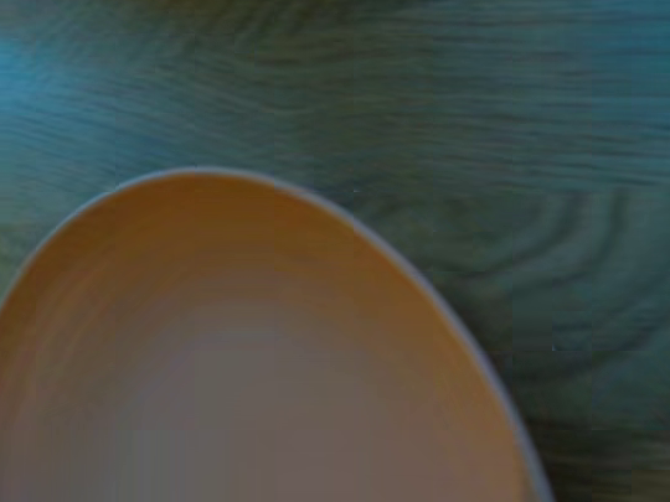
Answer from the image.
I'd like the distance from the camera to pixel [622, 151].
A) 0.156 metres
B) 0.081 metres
A)
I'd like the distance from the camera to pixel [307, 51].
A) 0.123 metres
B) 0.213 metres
B)
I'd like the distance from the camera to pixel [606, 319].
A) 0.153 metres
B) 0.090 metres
A)
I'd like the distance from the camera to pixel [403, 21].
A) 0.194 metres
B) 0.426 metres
A)
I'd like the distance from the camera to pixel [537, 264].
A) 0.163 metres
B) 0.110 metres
A)
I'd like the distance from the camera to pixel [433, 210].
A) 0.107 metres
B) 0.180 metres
B)
